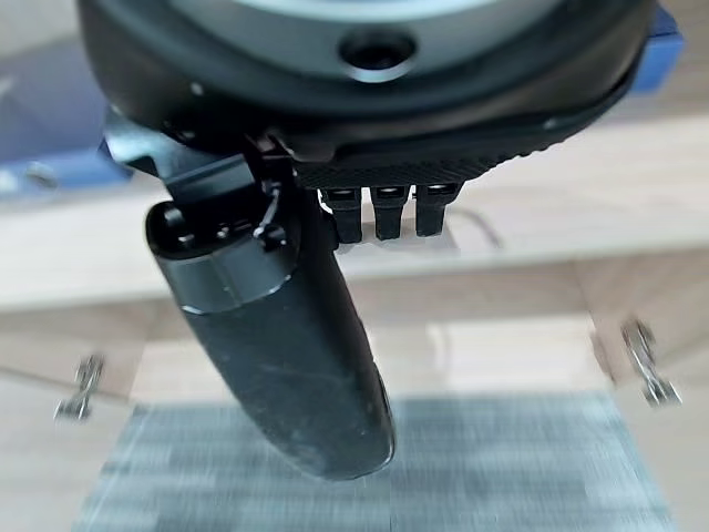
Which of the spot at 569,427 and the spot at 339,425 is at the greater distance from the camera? The spot at 569,427
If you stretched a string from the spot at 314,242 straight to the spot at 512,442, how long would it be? 59.0 cm
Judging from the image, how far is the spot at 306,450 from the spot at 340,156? 8.9 cm
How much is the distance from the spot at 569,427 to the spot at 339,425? 57.3 cm
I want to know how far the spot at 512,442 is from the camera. 53.1 cm
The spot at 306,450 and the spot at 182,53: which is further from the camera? The spot at 306,450
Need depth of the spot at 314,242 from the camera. 7.4 cm
